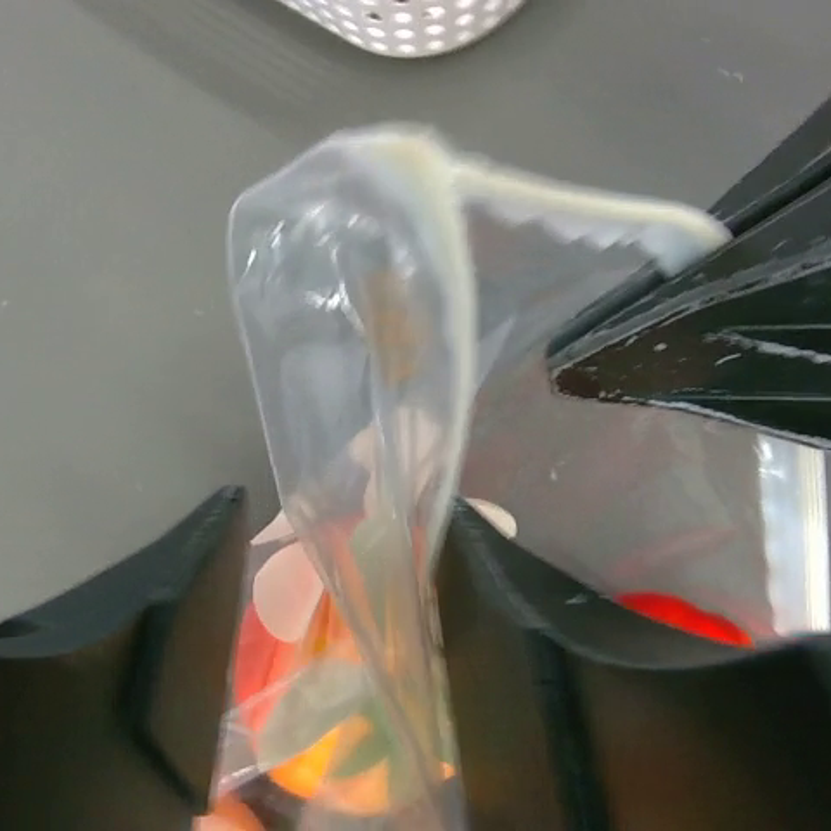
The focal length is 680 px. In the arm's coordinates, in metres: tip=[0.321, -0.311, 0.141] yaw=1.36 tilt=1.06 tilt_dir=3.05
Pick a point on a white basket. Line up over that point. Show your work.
White basket: pixel (385, 26)
Going straight down, the gripper lands at: (406, 519)
Gap right in the picture ≈ 0.002 m
Gap up in the picture ≈ 0.183 m
Picture right, in the arm's axes = (cos(yaw), sin(yaw)) = (cos(1.36), sin(1.36)) = (0.209, 0.978)
Picture up, in the arm's axes = (-sin(yaw), cos(yaw)) = (-0.978, 0.209)
Move = gap right × picture right + gap up × picture up = 0.002 × (0.209, 0.978) + 0.183 × (-0.978, 0.209) = (-0.179, 0.040) m
Goal = tip + move = (0.321, -0.311) + (-0.179, 0.040) = (0.142, -0.271) m
Distance to move = √((-0.179)² + 0.040²) = 0.183 m
Lined up to begin with (within 0.02 m)? 0.183 ≥ 0.02, so no
